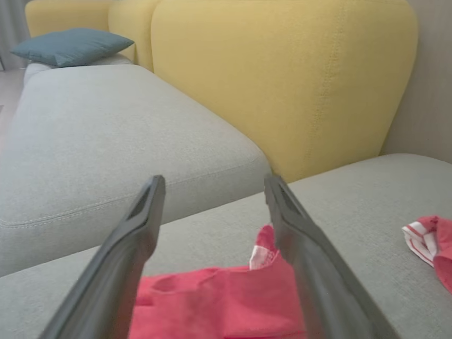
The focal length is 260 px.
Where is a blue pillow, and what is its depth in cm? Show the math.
Pixel: (70, 46)
Endpoints: (11, 52), (134, 42)
Apparent span = sqrt((134 - 11)**2 + (52 - 42)**2) = 123 px
Actual span ~ 65.1 cm
Distance from the camera = focal length * actual span / apparent span = 260 * 65.1 / 123 = 137.6 cm
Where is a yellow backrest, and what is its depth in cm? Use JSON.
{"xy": [287, 74], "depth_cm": 54.6}
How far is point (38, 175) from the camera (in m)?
0.449
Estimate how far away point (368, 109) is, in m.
0.556
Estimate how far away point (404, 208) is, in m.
0.366
